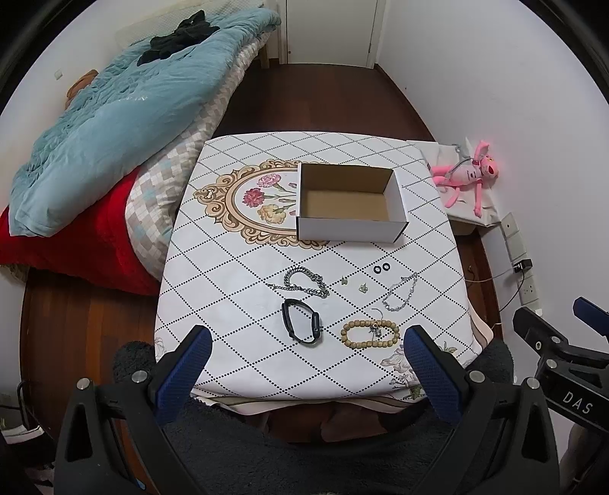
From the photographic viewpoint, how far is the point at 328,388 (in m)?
0.303

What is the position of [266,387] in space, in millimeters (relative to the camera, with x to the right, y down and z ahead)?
(-57, 189, 301)

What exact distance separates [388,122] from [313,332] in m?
1.452

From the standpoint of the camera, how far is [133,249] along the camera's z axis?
41.6 centimetres

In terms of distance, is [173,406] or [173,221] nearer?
[173,406]

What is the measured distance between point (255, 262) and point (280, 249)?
47 millimetres

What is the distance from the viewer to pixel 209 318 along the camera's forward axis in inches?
13.36

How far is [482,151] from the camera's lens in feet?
2.235

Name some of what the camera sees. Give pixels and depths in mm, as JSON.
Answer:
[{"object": "open cardboard box", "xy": [348, 201], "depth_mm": 432}]

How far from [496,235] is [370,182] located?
0.722 meters

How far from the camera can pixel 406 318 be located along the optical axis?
346 millimetres

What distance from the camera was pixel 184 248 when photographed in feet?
1.270

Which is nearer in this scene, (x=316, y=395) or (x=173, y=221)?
(x=316, y=395)

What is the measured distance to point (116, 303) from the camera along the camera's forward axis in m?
0.738

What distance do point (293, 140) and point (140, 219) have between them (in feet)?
1.283

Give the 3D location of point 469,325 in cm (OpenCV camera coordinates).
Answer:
(29.7, 12.2, 33.5)

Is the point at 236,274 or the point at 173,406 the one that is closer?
the point at 173,406

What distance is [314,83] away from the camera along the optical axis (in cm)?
145.6
